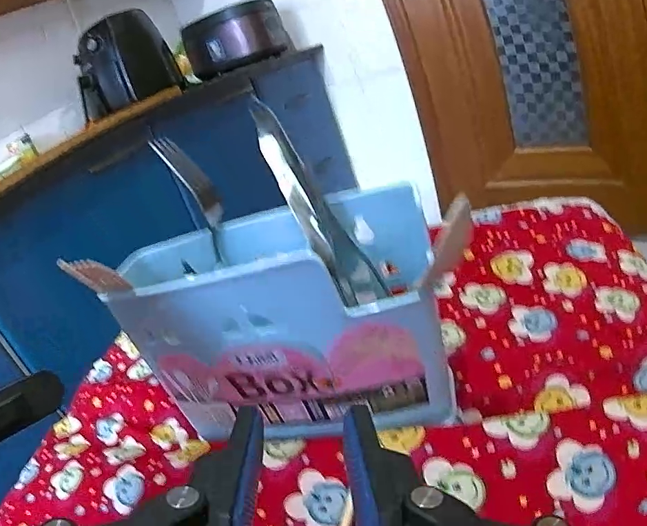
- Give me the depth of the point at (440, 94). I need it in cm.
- approximately 123.5cm
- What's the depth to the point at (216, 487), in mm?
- approximately 79mm
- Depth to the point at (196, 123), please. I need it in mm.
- approximately 883mm
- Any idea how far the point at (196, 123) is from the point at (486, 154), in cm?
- approximately 90.2cm
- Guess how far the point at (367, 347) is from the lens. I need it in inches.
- approximately 8.4in
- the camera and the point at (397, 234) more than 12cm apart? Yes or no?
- yes
